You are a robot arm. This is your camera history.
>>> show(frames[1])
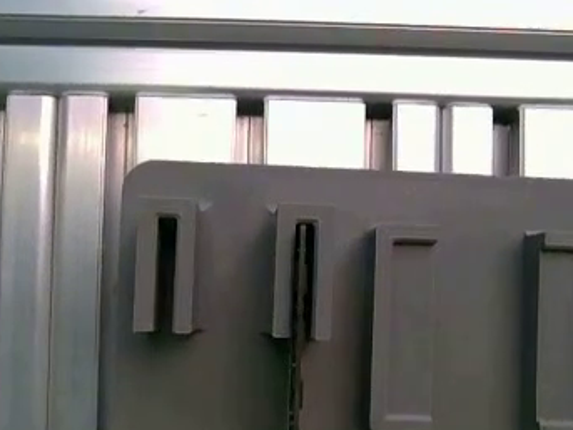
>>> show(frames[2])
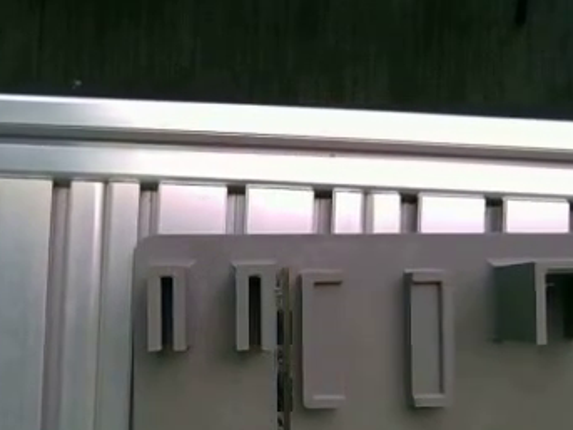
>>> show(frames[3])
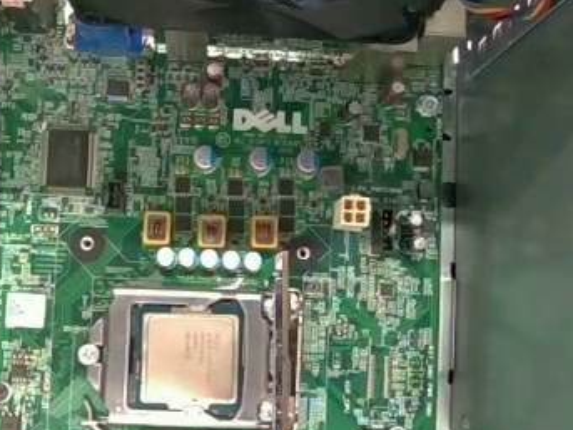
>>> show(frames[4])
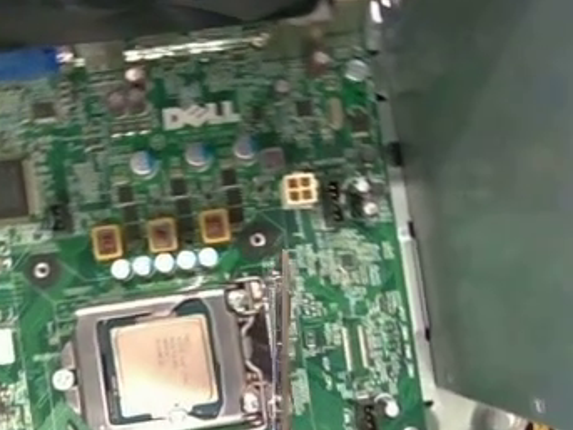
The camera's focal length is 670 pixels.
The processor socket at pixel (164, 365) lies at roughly 8.5 inches from the camera.
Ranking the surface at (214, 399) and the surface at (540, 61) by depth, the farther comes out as the surface at (214, 399).
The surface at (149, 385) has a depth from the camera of 8.5 inches.
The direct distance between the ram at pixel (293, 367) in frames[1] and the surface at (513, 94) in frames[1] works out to 4.3 inches.
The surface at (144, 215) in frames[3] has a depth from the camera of 8.9 inches.
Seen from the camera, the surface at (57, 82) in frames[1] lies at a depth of 7.9 inches.
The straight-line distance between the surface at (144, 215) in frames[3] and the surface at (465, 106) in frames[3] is 4.9 inches.
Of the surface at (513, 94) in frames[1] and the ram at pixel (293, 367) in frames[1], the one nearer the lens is the ram at pixel (293, 367) in frames[1].
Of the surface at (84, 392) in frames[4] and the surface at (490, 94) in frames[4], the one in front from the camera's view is the surface at (490, 94) in frames[4].
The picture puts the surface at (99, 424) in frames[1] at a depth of 7.5 inches.
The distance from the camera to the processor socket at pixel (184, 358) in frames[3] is 8.6 inches.
